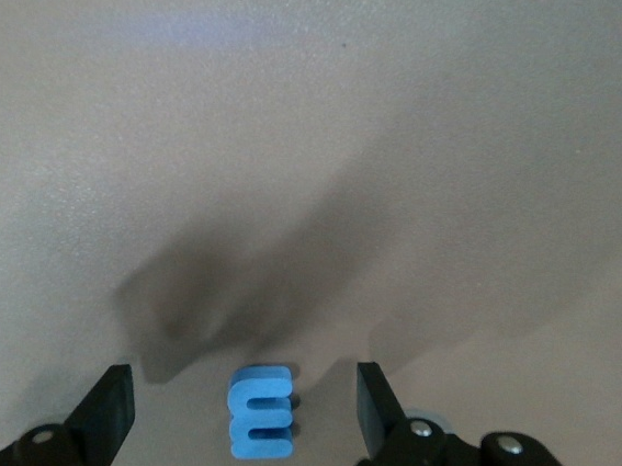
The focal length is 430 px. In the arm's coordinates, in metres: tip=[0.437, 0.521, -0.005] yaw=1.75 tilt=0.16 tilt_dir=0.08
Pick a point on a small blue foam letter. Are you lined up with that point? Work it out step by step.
Small blue foam letter: at (260, 389)
Going straight down, the gripper lands at: (245, 373)
Gap right in the image ≈ 0.006 m
Gap up in the image ≈ -0.001 m
Image right, in the arm's axes = (cos(yaw), sin(yaw)) = (cos(1.75), sin(1.75)) = (-0.178, 0.984)
Image up, in the arm's axes = (-sin(yaw), cos(yaw)) = (-0.984, -0.178)
Move = gap right × image right + gap up × image up = 0.006 × (-0.178, 0.984) + (-0.001) × (-0.984, -0.178) = (0.000, 0.006) m
Goal = tip + move = (0.437, 0.521) + (0.000, 0.006) = (0.437, 0.527) m
Length of the move = √(0.000² + 0.006²) = 0.006 m
Lined up (within 0.02 m)? 0.006 < 0.02, so yes
